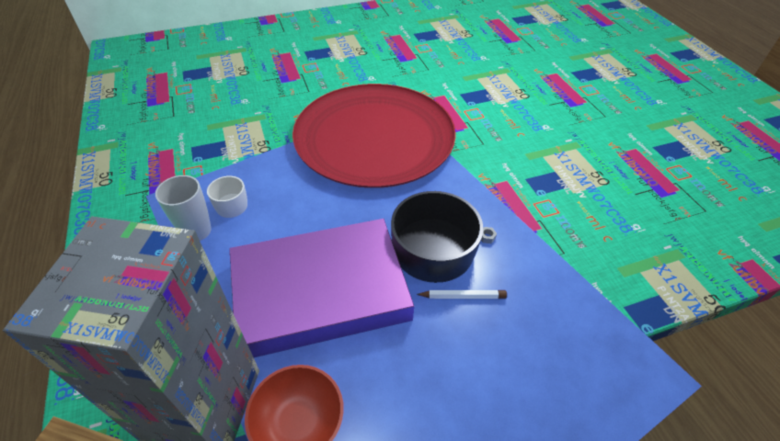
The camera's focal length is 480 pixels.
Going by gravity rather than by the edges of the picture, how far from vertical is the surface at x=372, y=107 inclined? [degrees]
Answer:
89
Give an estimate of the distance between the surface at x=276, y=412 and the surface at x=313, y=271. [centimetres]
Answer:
15.3
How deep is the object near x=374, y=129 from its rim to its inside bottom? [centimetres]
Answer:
1.7
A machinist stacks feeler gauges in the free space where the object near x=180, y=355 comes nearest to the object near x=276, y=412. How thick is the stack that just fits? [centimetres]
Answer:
0.9
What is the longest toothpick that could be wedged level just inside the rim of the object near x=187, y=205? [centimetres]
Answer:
4.7
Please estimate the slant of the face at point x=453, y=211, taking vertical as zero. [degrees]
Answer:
4
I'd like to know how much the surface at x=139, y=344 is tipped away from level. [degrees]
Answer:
90
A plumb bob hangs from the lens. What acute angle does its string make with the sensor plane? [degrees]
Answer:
49
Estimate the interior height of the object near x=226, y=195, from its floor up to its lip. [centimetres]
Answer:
3.0
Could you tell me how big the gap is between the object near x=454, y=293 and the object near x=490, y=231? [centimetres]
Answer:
7.5
